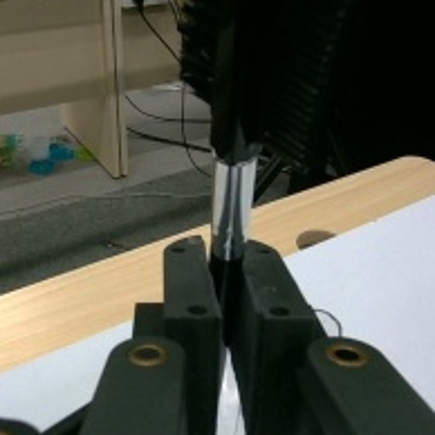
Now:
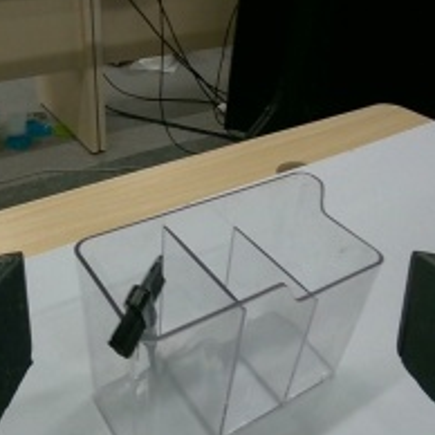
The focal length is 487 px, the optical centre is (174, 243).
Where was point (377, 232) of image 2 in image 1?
[405, 323]
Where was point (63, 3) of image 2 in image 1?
[86, 32]
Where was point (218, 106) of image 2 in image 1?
hidden
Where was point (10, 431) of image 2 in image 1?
out of view
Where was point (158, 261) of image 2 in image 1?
hidden
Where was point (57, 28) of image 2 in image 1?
[79, 56]
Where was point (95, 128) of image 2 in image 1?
[117, 154]
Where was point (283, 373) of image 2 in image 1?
out of view
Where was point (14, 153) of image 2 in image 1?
[37, 178]
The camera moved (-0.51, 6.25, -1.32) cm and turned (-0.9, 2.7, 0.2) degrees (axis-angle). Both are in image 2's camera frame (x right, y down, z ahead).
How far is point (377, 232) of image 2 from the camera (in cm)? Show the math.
Same point in image 1: (405, 323)
Lens distortion: small
With the camera's turn undone = (405, 323) rotated by (0.9, -2.7, -0.2) degrees = (377, 313)
Parallax in y = 313 - 232 = 81 px
Pixels from centre = 313 - 243 = 70 px
Depth = (focal length × move down - pixels from centre × move ahead) / parallax = (487 × 6.25 - 70 × (-1.32)) / 81 = (3043.75 - (-92.4)) / 81 = 3136.15 / 81 = 38.7 cm
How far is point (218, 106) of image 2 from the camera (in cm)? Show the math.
Same point in image 1: hidden, so can't triangulate
Depth ≈ 208.2 cm
